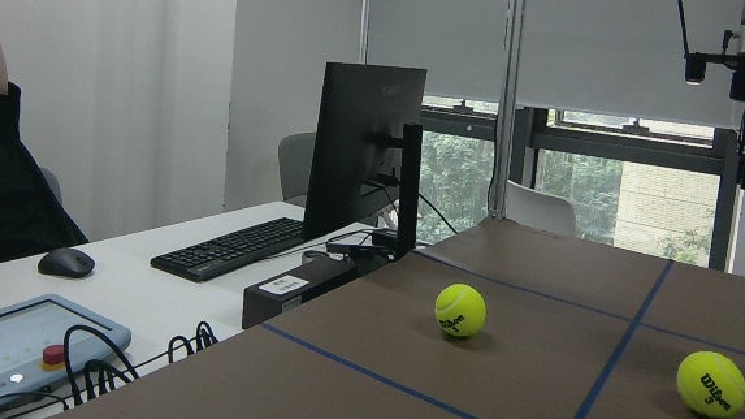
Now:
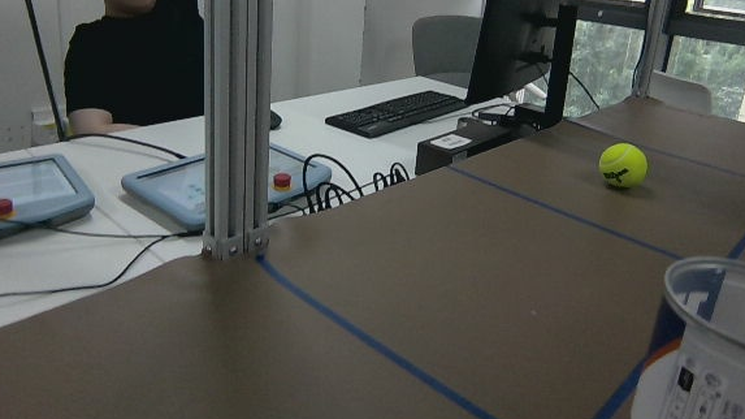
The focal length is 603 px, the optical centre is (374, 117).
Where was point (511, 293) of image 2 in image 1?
out of view
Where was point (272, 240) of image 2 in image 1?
out of view
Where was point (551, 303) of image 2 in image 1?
out of view
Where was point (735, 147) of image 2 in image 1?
[586, 274]
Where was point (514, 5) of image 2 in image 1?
[353, 128]
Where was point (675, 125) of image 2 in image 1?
[528, 250]
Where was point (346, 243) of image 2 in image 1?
out of view
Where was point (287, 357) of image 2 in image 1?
out of view
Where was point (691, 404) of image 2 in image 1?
out of view
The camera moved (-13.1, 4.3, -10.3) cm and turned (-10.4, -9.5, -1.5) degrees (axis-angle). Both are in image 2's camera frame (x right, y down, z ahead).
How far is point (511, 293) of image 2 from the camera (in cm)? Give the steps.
Same point in image 1: out of view, so can't triangulate
Depth by eye ≈ 62.2 cm
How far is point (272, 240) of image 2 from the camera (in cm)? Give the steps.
Same point in image 1: out of view, so can't triangulate
Depth by eye ≈ 68.3 cm
